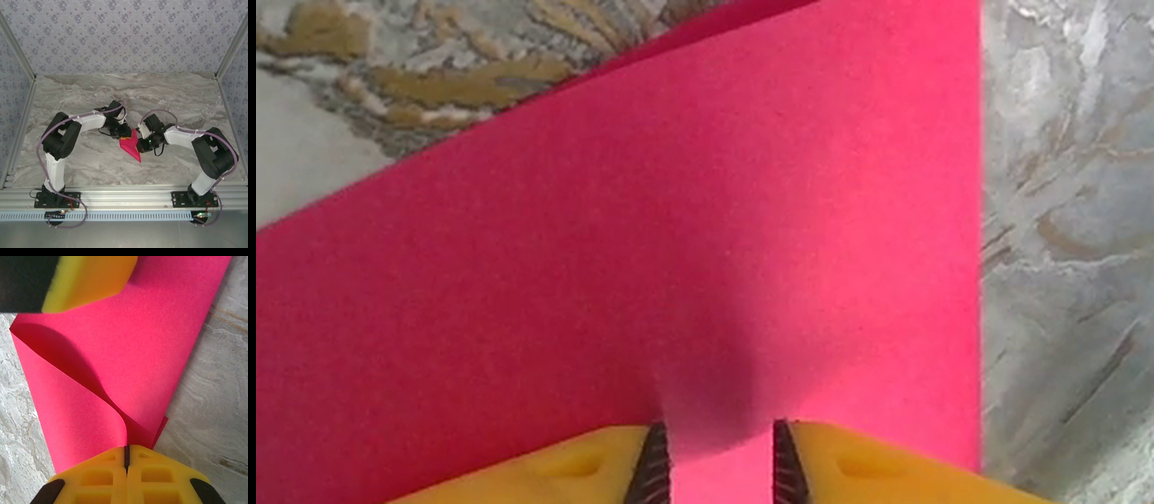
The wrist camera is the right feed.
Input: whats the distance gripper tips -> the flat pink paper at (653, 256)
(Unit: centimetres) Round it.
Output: 3
